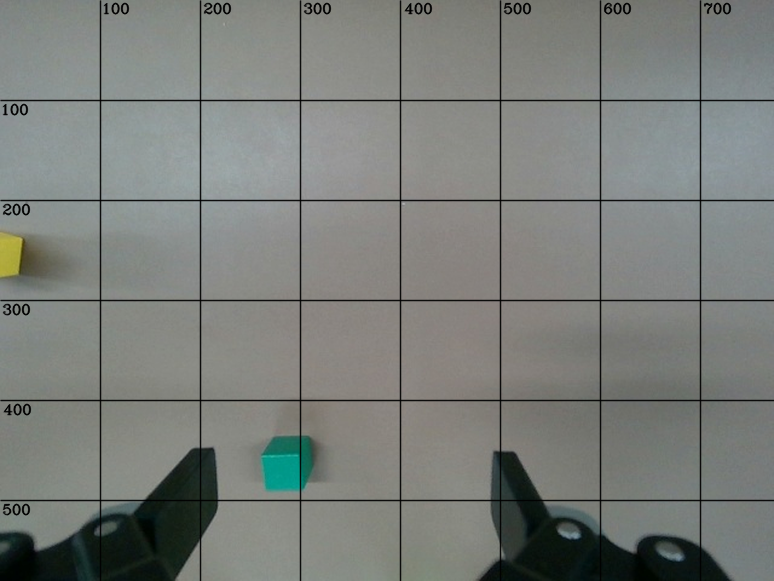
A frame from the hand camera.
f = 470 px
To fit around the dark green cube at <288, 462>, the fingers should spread 2.5 inches.
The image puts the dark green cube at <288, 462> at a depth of 22.3 inches.
